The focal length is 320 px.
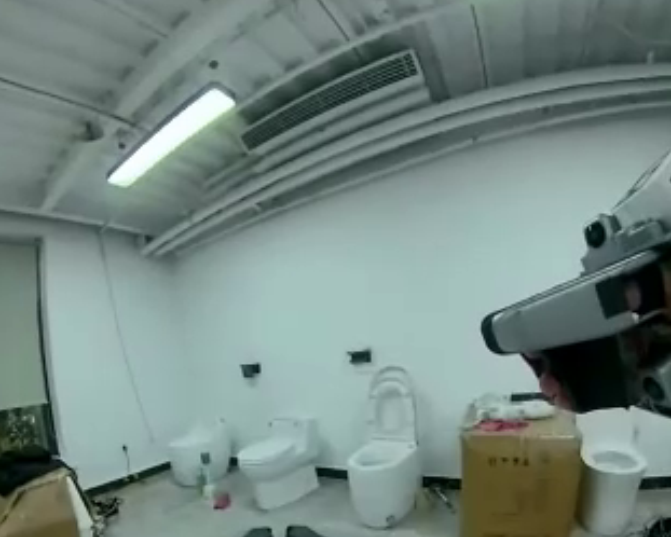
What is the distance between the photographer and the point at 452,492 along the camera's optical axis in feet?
6.359

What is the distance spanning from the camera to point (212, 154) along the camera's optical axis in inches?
104.32

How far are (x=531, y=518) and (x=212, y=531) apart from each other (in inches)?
74.34

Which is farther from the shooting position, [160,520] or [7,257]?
[7,257]

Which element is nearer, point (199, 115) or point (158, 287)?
point (199, 115)

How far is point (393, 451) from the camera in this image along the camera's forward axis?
1909 millimetres

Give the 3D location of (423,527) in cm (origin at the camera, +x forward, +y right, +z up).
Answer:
(153.0, 60.5, -146.7)

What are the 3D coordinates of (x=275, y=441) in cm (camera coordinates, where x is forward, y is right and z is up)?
(221.9, -43.8, -131.0)

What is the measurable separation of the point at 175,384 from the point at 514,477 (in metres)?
3.270

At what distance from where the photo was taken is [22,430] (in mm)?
1702

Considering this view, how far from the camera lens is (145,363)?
9.535 ft

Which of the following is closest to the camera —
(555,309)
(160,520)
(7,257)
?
(555,309)

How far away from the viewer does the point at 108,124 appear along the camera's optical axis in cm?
173.7

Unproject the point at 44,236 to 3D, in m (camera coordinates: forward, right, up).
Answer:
(2.371, -2.601, 0.494)

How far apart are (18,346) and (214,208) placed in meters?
2.120

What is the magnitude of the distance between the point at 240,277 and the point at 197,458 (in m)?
1.777

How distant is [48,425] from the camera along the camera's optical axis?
1.908 m

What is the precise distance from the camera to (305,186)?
9.611 feet

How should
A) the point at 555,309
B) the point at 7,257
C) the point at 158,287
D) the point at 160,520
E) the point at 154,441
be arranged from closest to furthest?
the point at 555,309
the point at 160,520
the point at 7,257
the point at 154,441
the point at 158,287

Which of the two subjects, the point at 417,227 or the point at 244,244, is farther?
the point at 244,244

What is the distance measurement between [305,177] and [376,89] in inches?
33.04

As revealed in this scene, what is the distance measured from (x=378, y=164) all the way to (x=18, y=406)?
3.578 m

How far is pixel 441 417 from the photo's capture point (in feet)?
7.177
